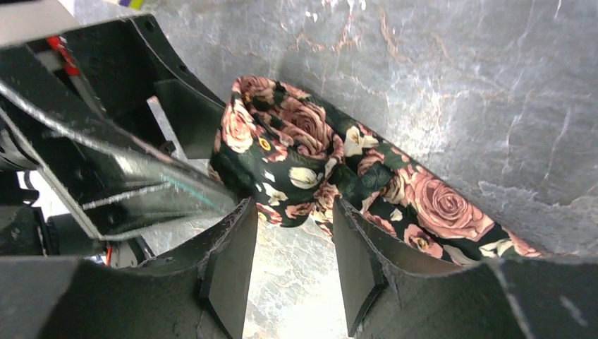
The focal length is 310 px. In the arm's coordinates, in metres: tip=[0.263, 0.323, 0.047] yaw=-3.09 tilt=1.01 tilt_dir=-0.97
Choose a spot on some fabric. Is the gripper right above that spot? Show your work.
Fabric: pixel (297, 155)
Where the gripper would land: (295, 204)
Error right in the image ≈ 0.006 m
Error up in the image ≈ 0.024 m
Image right, in the arm's axes = (cos(yaw), sin(yaw)) = (cos(-3.09), sin(-3.09)) = (-0.999, -0.052)
Image up, in the arm's axes = (-sin(yaw), cos(yaw)) = (0.052, -0.999)
Move = error right × image right + error up × image up = 0.006 × (-0.999, -0.052) + 0.024 × (0.052, -0.999) = (-0.005, -0.024) m
Target = tip + move = (0.263, 0.323) + (-0.005, -0.024) = (0.258, 0.299) m
Distance to move = √((-0.005)² + (-0.024)²) = 0.025 m
Lined up (within 0.02 m)? 0.025 ≥ 0.02, so no
